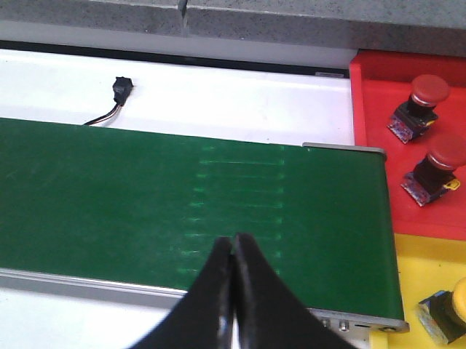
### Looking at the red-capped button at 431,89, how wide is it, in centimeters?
3.5 cm.

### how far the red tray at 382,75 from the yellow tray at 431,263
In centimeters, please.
24.5 cm.

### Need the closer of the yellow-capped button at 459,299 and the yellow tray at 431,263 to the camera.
The yellow-capped button.

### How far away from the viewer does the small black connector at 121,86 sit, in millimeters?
470 mm.

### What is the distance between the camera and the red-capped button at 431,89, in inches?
14.4 in.

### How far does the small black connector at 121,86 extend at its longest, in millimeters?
36 mm.

